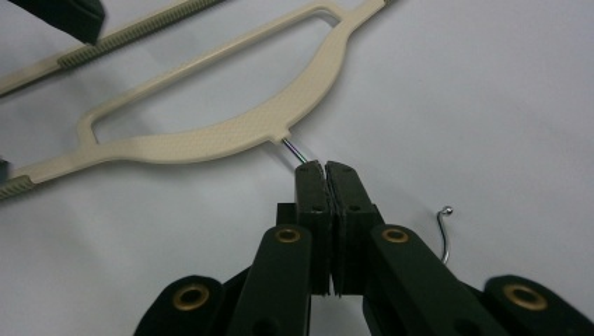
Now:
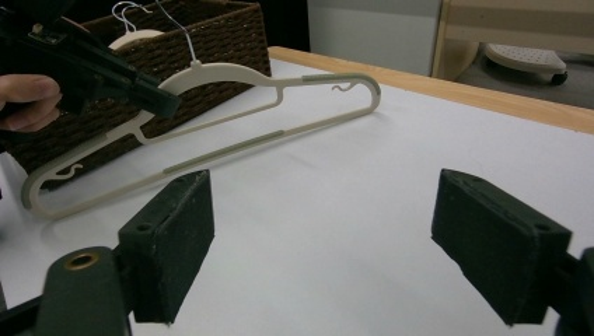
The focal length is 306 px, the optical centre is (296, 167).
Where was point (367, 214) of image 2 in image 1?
[439, 149]
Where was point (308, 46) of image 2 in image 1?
out of view
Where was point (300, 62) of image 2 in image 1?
out of view
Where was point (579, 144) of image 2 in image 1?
out of view
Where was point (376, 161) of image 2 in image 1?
[460, 38]
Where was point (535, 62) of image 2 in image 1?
out of view
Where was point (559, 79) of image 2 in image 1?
out of view
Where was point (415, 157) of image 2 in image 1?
[540, 38]
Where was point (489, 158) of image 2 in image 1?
out of view
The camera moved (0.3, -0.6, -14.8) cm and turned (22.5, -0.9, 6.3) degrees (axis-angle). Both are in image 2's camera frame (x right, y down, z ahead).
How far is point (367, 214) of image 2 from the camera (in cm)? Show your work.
Match in image 1: (439, 149)
Lens distortion: small
Corrected for the turn = (439, 149) rotated by (-22.5, 0.9, -6.3) degrees = (456, 256)
Shift in x = 456 - 367 = 89 px
Pixels from centre = 456 - 296 = 160 px
Depth = (focal length × move right - pixels from centre × move ahead) / shift = (306 × 0.3 - 160 × (-14.8)) / 89 = (91.8 - (-2368)) / 89 = 2459.8 / 89 = 27.6 cm
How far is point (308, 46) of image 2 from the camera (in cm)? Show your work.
Match in image 1: out of view, so can't triangulate
Depth ≈ 171.9 cm
